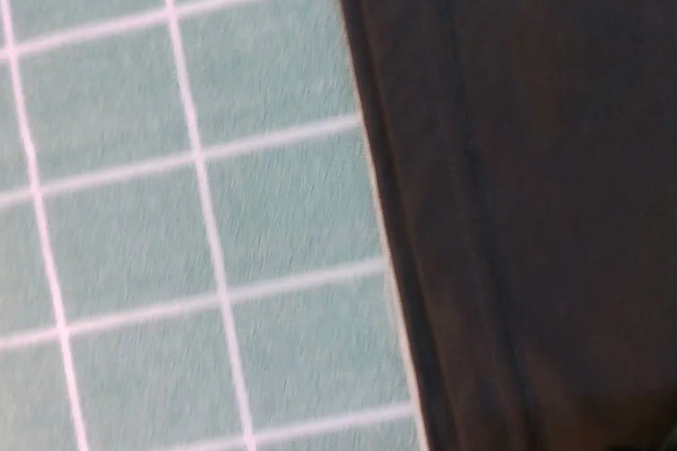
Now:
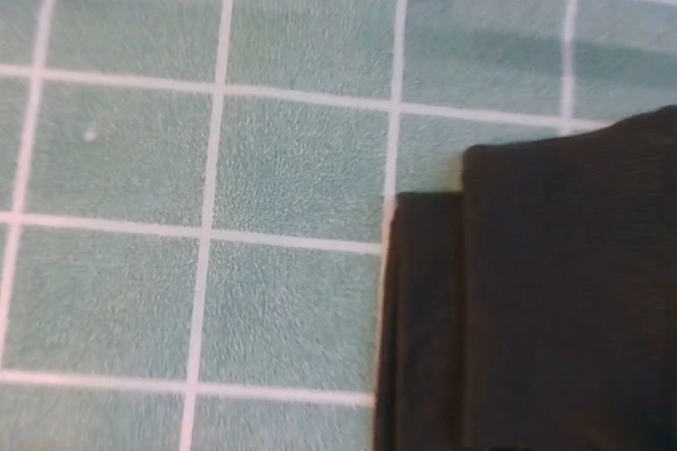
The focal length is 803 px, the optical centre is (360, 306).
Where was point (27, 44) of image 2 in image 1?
out of view
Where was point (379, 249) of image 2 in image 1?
out of view
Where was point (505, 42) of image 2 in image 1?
out of view
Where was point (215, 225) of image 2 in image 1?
out of view
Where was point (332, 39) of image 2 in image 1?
out of view
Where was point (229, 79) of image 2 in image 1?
out of view
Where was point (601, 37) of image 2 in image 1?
out of view
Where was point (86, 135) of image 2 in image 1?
out of view
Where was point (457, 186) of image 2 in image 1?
out of view
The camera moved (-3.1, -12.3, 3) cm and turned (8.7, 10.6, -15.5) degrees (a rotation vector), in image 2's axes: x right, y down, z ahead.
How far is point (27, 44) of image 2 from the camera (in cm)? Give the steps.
Match in image 1: out of view, so can't triangulate
Estimated depth ≈ 20.7 cm
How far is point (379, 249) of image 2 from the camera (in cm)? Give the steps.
Match in image 1: out of view, so can't triangulate
Estimated depth ≈ 20.6 cm
